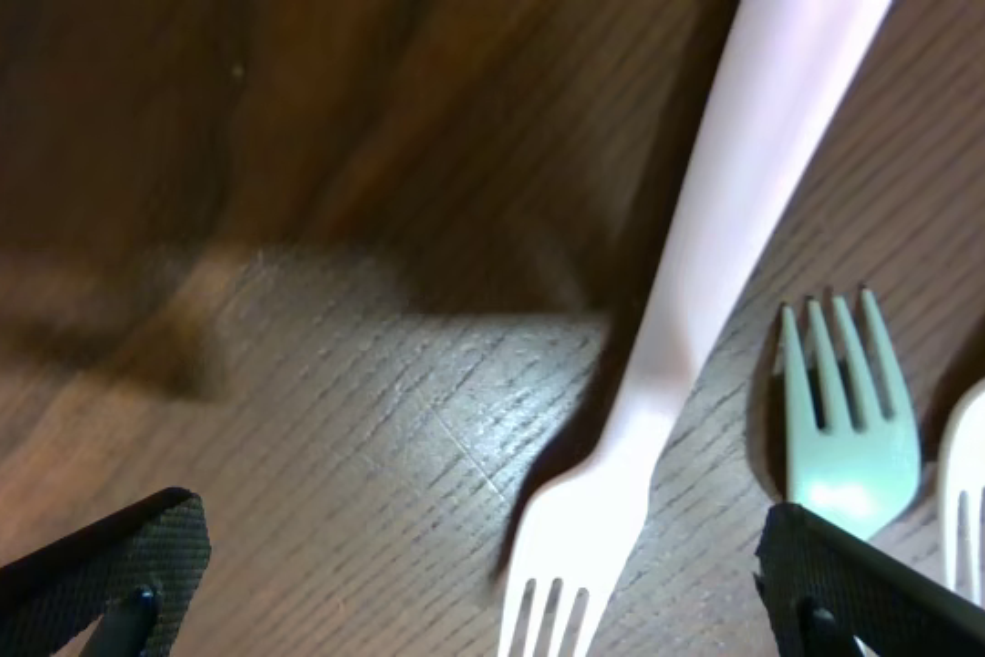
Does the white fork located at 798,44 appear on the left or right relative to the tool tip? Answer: Right.
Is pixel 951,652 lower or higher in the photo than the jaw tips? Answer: Lower.
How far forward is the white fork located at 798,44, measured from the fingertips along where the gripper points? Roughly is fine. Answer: ~3 centimetres.
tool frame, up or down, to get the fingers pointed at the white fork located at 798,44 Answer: Up.
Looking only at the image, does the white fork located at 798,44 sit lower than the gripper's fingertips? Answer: No.
